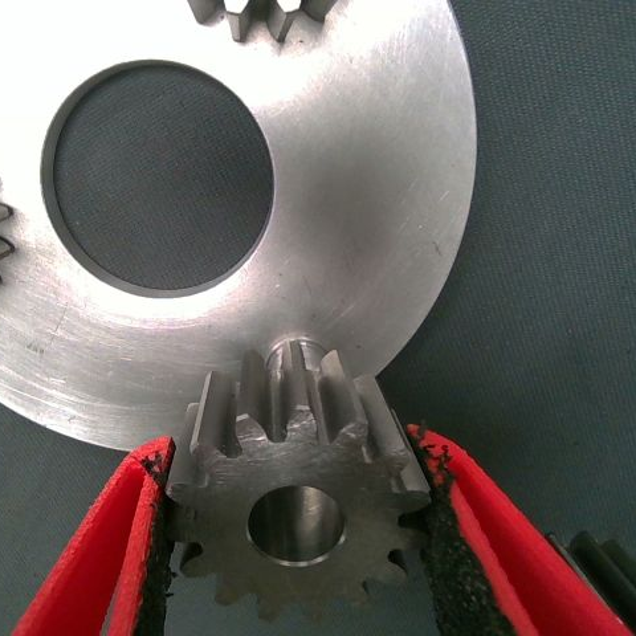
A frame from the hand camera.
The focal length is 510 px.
Image question: is the smaller gear near (293,506) up or down from the round steel plate near (370,213)?

down

Is the smaller gear near (293,506) too wide for gripper fingers that max out at 2 centimeters? True or false?

true

